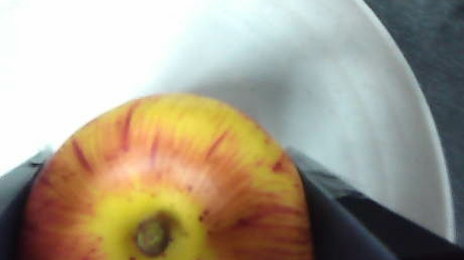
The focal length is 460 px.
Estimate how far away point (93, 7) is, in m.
0.165
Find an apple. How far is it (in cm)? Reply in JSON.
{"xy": [171, 186], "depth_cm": 8.9}
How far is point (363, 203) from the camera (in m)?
0.100
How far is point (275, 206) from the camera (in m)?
0.091
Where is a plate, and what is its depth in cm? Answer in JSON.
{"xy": [76, 4], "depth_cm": 16.5}
